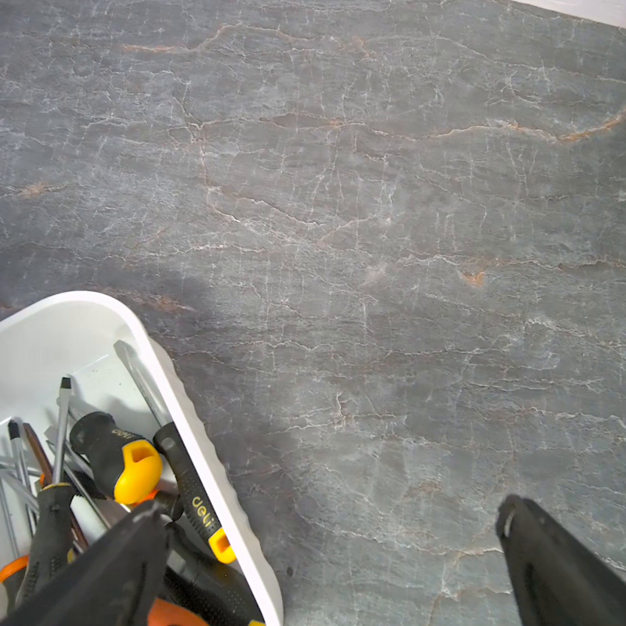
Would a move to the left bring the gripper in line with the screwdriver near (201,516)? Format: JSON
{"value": true}
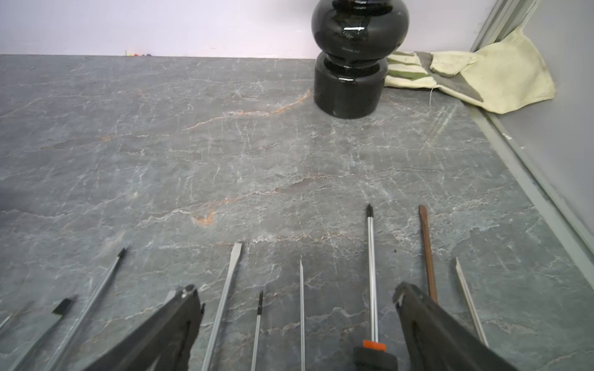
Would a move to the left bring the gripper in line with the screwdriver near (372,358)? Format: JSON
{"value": false}
